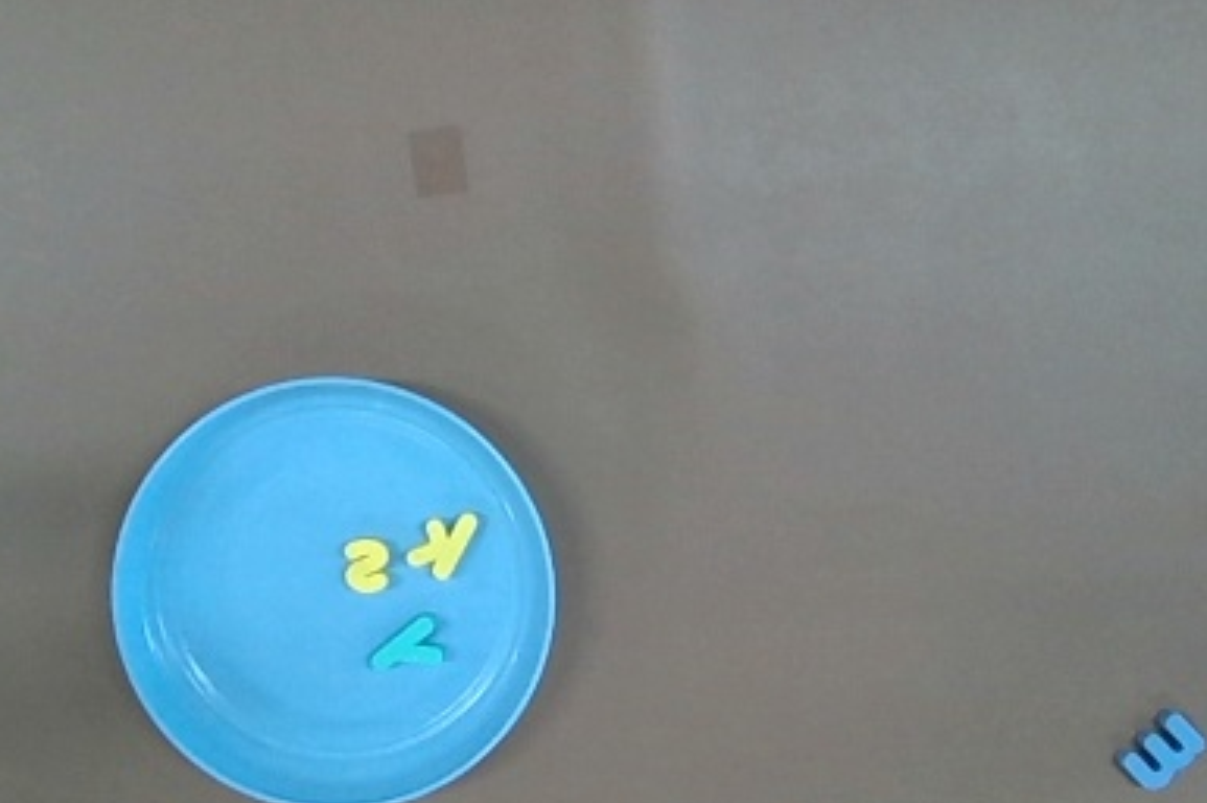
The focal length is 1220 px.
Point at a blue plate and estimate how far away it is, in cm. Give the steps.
Position in the image: (305, 654)
Endpoints: (114, 594), (553, 594)
Size in the image = 553 − 114 = 439 px
True size ≈ 19.6 cm
Distance from the camera = focal length × true size ÷ size in the image = 1220 × 19.6 ÷ 439 = 54.5 cm
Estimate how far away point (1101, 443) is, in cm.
56.6
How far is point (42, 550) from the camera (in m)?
0.562
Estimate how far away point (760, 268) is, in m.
0.556
